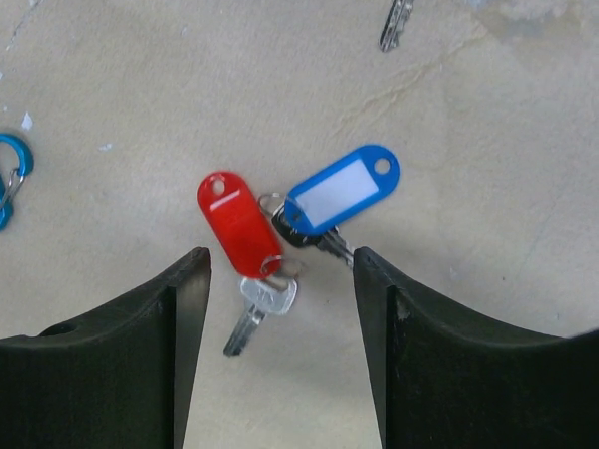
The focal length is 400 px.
Q: If things can only be pushed rightward in the camera's view, which of the blue clip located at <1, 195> or the blue-tagged key located at <363, 177> should be pushed to widen the gap between them?
A: The blue-tagged key
Q: If the blue clip were removed, would the number of items to the right of the gripper, from the camera's view, go down?
A: No
Q: Sliding the red-tagged key located at <227, 202> straight sideways in the image until it meets the blue-tagged key located at <363, 177>, which direction would it travel: left or right?
A: Right
